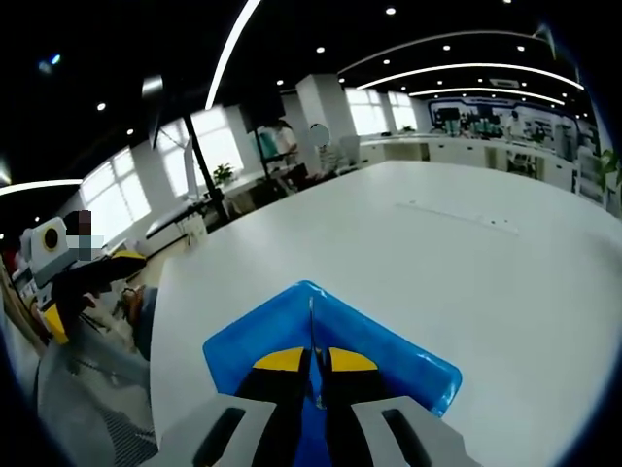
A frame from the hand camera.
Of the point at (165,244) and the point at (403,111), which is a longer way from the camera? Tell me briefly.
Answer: Farther: the point at (403,111)
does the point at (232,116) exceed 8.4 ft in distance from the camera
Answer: Yes.
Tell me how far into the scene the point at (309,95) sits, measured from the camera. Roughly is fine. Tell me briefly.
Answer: Maybe 10 ft.
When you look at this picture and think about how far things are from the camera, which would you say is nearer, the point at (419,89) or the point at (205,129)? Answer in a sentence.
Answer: The point at (205,129) is the nearer one.
